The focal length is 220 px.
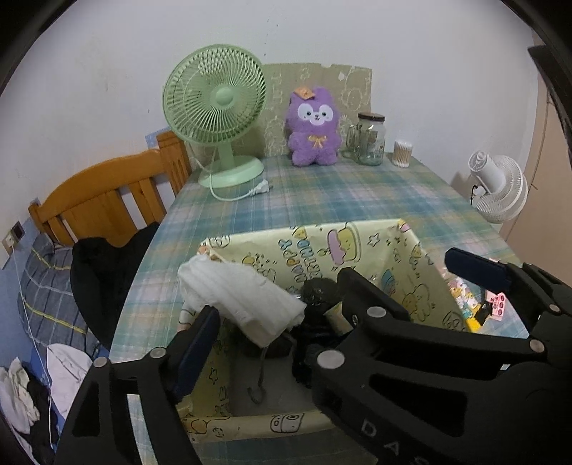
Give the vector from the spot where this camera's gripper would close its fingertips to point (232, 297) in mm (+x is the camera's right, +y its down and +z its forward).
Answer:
(-31, -9, -13)

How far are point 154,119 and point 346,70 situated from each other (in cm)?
56.5

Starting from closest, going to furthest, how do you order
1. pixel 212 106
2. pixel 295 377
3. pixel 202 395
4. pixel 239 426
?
pixel 239 426 → pixel 202 395 → pixel 295 377 → pixel 212 106

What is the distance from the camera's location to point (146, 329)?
8.84 inches

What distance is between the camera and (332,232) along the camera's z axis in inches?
7.59

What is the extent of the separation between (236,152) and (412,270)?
0.584 meters

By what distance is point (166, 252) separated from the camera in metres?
0.328

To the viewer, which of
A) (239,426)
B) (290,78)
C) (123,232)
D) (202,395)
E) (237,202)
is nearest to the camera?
(239,426)

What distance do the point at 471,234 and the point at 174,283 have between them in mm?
524

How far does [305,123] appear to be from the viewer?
47.7 cm

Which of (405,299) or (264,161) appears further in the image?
(264,161)

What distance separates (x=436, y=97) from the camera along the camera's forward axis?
1.561 ft

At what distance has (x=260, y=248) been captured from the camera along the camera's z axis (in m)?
0.194

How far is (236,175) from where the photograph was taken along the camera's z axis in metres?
0.484

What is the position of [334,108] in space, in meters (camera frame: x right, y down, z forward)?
(0.121, -0.374, 0.482)

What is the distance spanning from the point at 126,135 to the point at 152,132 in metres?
0.101

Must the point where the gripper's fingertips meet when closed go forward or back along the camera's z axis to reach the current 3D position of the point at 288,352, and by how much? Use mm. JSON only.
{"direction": "forward", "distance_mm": 67}

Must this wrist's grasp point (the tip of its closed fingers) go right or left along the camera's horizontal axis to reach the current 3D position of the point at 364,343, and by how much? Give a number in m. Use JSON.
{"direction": "right", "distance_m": 0.026}

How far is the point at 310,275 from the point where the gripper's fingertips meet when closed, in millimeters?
93

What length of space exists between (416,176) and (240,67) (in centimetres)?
49.5

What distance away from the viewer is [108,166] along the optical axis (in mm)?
494

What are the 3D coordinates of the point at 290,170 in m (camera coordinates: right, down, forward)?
(0.006, -0.199, 0.523)

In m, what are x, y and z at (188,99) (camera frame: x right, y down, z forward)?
(-0.178, -0.271, 0.295)

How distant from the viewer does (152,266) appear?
1.004 feet

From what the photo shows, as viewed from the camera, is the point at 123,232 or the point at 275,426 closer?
the point at 275,426

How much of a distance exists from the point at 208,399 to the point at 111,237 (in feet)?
2.865

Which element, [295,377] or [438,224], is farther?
[438,224]
